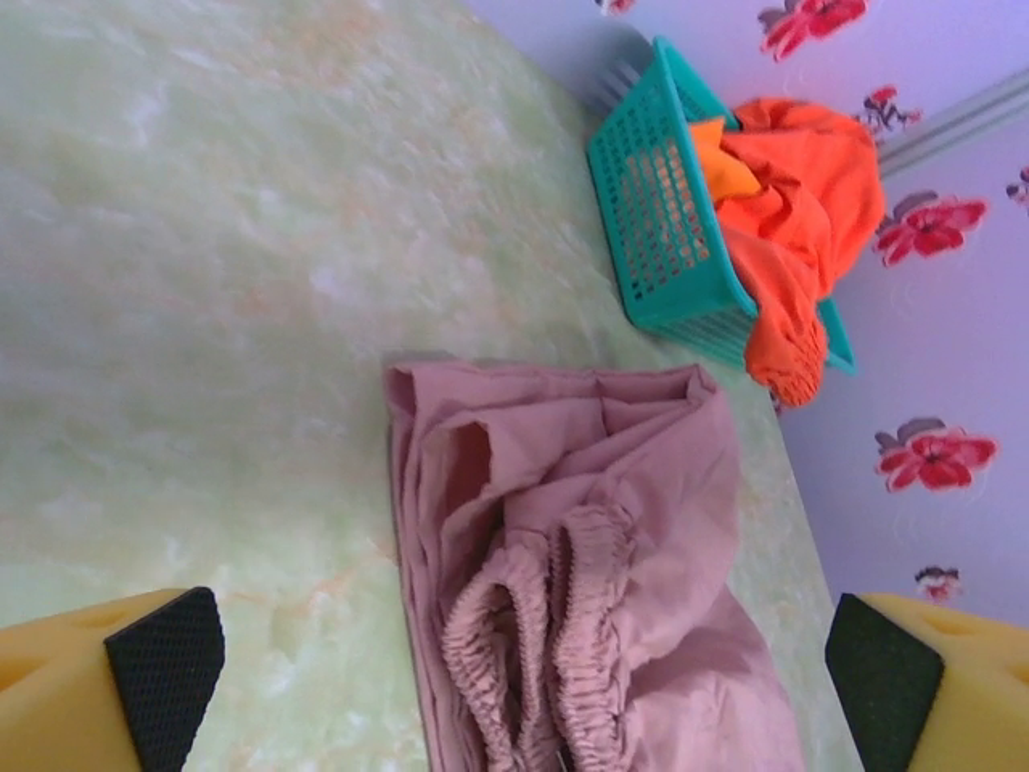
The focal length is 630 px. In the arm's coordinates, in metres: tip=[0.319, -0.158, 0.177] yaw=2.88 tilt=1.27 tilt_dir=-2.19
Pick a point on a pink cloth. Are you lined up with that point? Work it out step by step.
Pink cloth: at (566, 499)
Going straight down, the gripper lands at: (119, 685)
Error right in the image ≈ 0.149 m
Error up in the image ≈ 0.096 m
Image right, in the arm's axes = (cos(yaw), sin(yaw)) = (cos(2.88), sin(2.88)) = (-0.966, 0.259)
Image up, in the arm's axes = (-sin(yaw), cos(yaw)) = (-0.259, -0.966)
Move = error right × image right + error up × image up = 0.149 × (-0.966, 0.259) + 0.096 × (-0.259, -0.966) = (-0.169, -0.054) m
Target = tip + move = (0.319, -0.158) + (-0.169, -0.054) = (0.150, -0.212) m
Length of the move = √((-0.169)² + (-0.054)²) = 0.177 m
Lined up (within 0.02 m)? 0.177 ≥ 0.02, so no
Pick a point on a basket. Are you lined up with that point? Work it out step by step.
Basket: at (684, 296)
Going straight down, the gripper lands at: (119, 685)
Error right in the image ≈ 0.283 m
Error up in the image ≈ 0.305 m
Image right, in the arm's axes = (cos(yaw), sin(yaw)) = (cos(2.88), sin(2.88)) = (-0.966, 0.259)
Image up, in the arm's axes = (-sin(yaw), cos(yaw)) = (-0.259, -0.966)
Move = error right × image right + error up × image up = 0.283 × (-0.966, 0.259) + 0.305 × (-0.259, -0.966) = (-0.352, -0.221) m
Target = tip + move = (0.319, -0.158) + (-0.352, -0.221) = (-0.033, -0.379) m
Length of the move = √((-0.352)² + (-0.221)²) = 0.416 m
Lined up (within 0.02 m)? 0.416 ≥ 0.02, so no
